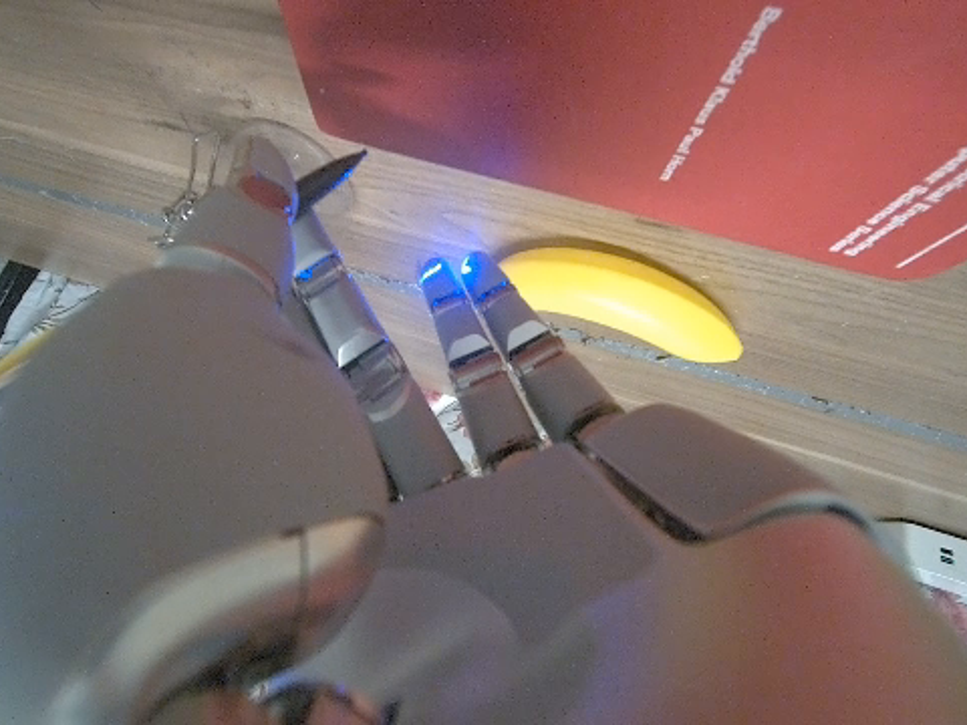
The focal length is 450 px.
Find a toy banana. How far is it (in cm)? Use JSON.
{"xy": [623, 303], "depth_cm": 24.8}
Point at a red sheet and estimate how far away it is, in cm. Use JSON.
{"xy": [764, 101], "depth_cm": 12.5}
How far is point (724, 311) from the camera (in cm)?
26.9
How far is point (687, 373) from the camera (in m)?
0.350
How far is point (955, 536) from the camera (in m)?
0.478
